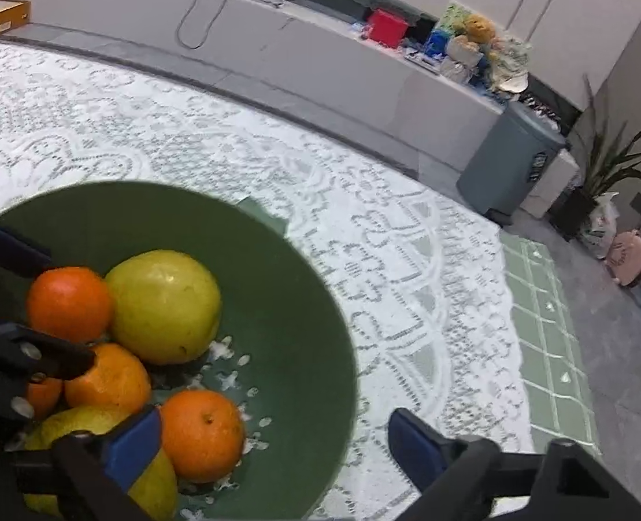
The spot at [596, 211] is how far from the camera? Use meters.
1.68
The spot at [243, 35] is how far from the camera? Use meters.
1.48
The spot at [129, 246] is how far from the camera? Use meters.
0.23
The spot at [258, 279] is how far from the camera? Use meters.
0.24
The spot at [589, 270] is how far from the camera? Use meters.
1.65
The spot at [240, 24] is how far from the camera? Use meters.
1.46
depth from camera for the spot at [28, 125]
Use meters.
0.35
